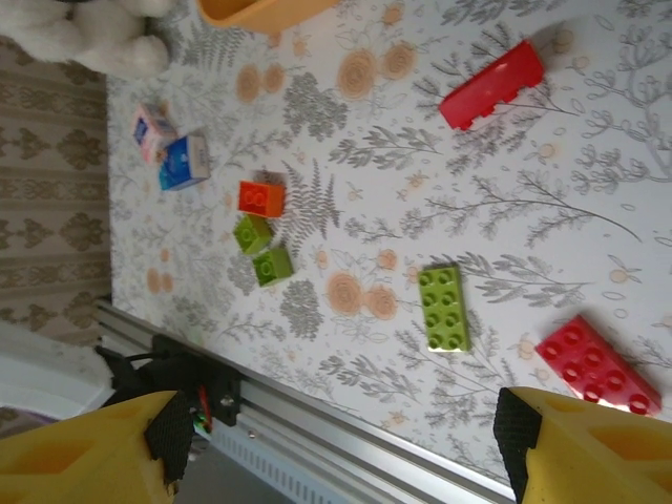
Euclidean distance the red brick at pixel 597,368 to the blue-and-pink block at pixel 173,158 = 0.471 metres
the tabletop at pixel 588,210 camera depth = 0.253 metres
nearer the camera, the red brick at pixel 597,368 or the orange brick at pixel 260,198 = the red brick
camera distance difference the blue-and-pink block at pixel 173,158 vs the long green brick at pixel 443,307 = 0.185 metres
